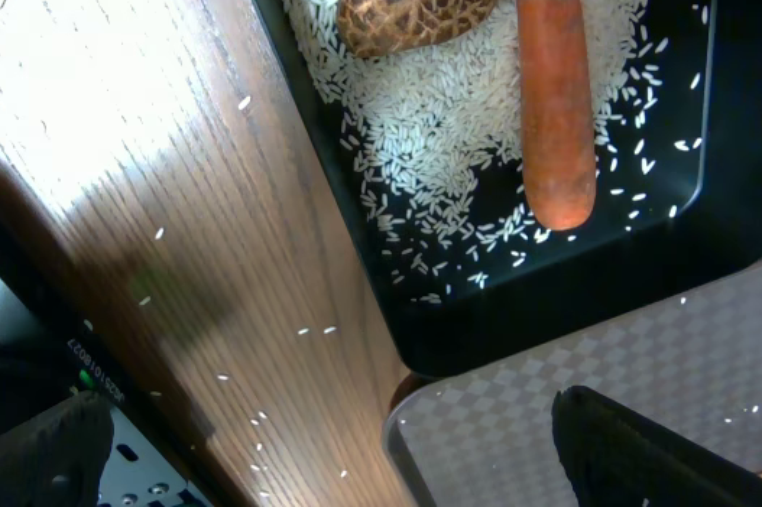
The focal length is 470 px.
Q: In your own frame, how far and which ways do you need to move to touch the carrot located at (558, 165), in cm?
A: For the tool tip to get to the carrot located at (558, 165), move it 9.2 cm right, 1.9 cm up and 11.5 cm forward.
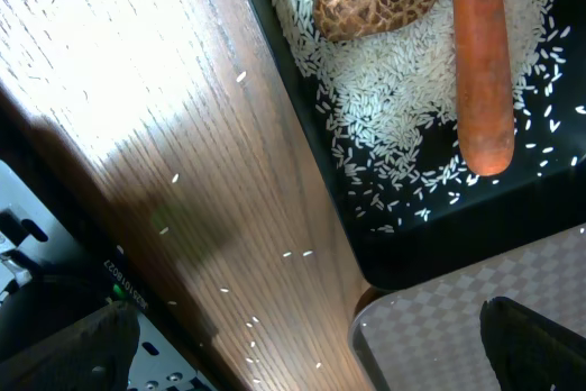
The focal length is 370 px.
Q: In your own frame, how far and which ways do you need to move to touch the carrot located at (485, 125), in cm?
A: For the tool tip to get to the carrot located at (485, 125), move it 9.2 cm right, 1.9 cm up and 11.5 cm forward.
